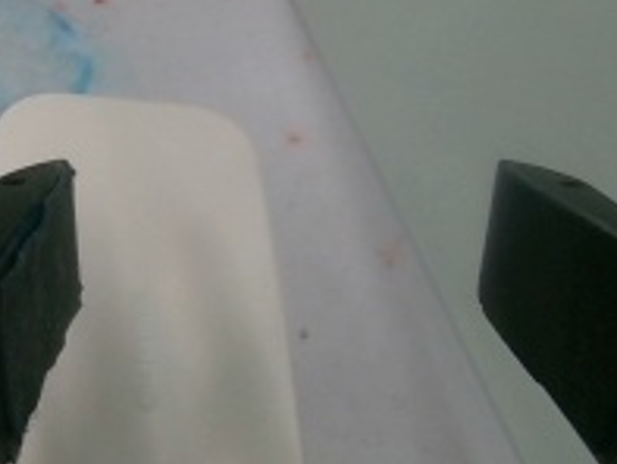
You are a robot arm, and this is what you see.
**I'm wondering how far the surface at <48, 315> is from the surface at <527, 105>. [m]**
0.14 meters

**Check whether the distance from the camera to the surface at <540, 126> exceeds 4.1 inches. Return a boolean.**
true

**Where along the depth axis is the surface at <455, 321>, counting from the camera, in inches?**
8 inches

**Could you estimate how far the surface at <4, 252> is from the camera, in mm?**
73 millimeters

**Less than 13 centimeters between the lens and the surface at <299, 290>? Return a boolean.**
false

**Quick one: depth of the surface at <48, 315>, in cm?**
8 centimeters

